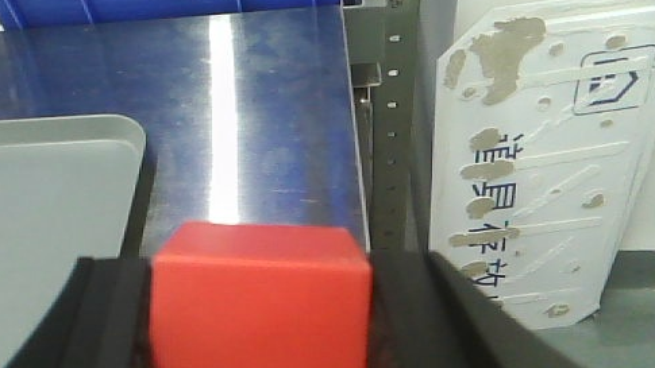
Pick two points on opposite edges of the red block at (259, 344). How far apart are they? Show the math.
True size ~ 3.2 cm
Edges: (150, 343), (364, 345)
Size in the image = sqrt((364 - 150)**2 + (345 - 343)**2) = 214 px
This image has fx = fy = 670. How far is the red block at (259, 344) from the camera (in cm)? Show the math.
Depth = focal length * true size / size in the image = 670 * 3.2 / 214 = 10.0 cm
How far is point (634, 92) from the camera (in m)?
0.889
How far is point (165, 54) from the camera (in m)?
0.541
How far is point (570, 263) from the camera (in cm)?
110.2
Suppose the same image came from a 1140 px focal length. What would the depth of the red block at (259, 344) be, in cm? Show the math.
Depth = focal length * true size / size in the image = 1140 * 3.2 / 214 = 17.0 cm
